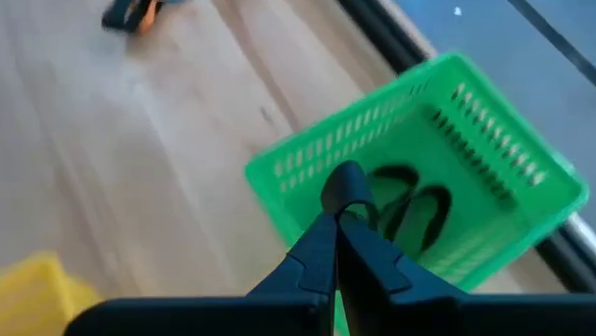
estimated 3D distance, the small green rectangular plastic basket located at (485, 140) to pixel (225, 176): 172 millimeters
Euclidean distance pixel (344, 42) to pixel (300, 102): 68 millimeters
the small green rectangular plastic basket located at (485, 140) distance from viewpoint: 206 millimeters
